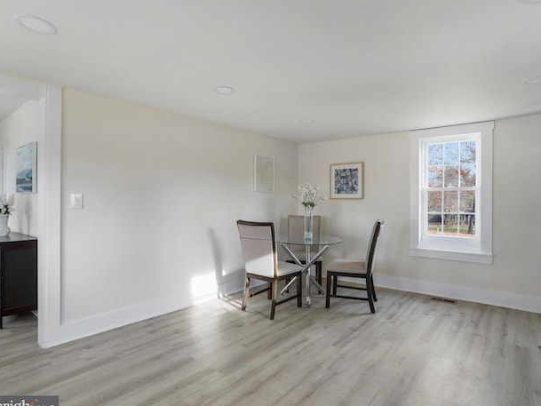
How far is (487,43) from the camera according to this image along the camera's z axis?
6.31 feet

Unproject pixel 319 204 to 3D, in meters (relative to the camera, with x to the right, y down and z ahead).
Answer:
(0.82, 0.03, 5.22)

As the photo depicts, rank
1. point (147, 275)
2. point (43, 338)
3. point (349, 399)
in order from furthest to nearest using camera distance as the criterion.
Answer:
point (147, 275) > point (43, 338) > point (349, 399)

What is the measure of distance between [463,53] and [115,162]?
120 inches

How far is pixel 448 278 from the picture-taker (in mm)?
4062

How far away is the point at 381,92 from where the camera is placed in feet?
9.28

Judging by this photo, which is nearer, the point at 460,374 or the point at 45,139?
the point at 460,374

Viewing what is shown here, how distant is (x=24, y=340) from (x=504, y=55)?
14.5 ft

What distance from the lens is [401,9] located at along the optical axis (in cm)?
160

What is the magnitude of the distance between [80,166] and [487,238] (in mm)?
4567

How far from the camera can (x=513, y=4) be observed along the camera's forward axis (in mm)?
1554

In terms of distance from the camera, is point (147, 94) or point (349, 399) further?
point (147, 94)

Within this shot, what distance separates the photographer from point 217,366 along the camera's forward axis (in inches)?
92.3

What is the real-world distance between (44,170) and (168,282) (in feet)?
5.39

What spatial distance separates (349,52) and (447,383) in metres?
2.35

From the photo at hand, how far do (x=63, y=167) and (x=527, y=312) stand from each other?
504cm

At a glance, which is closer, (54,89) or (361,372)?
(361,372)

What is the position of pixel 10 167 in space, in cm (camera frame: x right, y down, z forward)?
(-307, -42, 370)

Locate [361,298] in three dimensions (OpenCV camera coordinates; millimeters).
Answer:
(1047, 1109, 3569)

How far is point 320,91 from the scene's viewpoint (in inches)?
112

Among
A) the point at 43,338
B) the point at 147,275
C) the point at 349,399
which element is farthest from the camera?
the point at 147,275

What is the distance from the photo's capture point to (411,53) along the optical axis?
207 cm

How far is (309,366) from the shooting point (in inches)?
92.4
